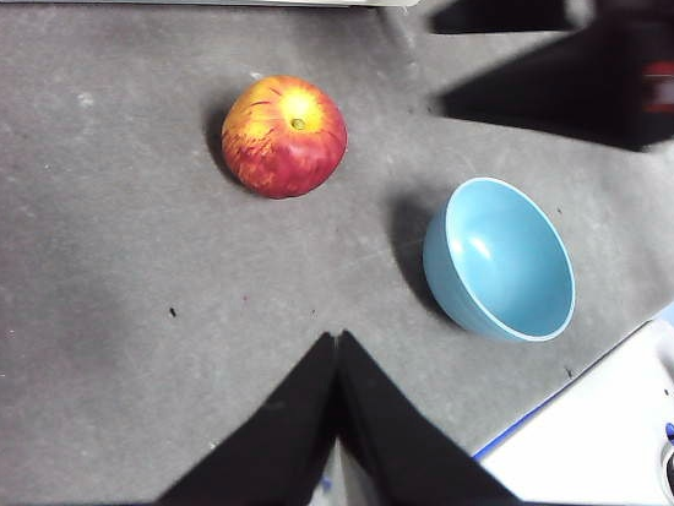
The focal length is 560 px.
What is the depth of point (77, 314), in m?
0.281
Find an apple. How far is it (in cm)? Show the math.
Position in the image: (283, 129)
Endpoints: (240, 180), (326, 94)
Apparent size = sqrt((326 - 240)**2 + (180 - 94)**2) = 122 px
True size ~ 7.6 cm
Depth = focal length * true size / apparent size = 560 * 7.6 / 122 = 34.9 cm
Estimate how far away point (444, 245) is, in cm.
36.4
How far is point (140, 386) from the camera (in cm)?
28.2
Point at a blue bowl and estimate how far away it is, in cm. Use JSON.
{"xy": [498, 272], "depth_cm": 45.2}
